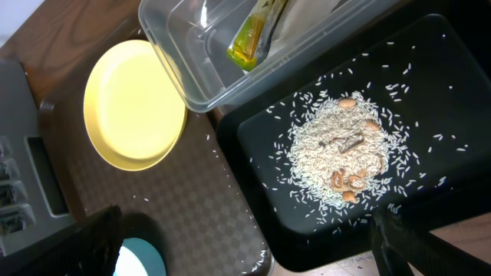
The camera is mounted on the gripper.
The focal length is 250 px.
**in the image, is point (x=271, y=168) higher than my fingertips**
Yes.

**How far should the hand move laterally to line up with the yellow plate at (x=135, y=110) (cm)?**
Around 16.3 centimetres left.

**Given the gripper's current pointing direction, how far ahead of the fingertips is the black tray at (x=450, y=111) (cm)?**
15.5 centimetres in the pointing direction.

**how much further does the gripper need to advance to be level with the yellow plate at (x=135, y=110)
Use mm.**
About 282 millimetres along the axis.

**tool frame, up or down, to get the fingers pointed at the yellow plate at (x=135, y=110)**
Move down.

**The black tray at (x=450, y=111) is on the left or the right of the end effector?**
Easy: right.

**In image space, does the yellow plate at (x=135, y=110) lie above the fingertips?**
Yes.

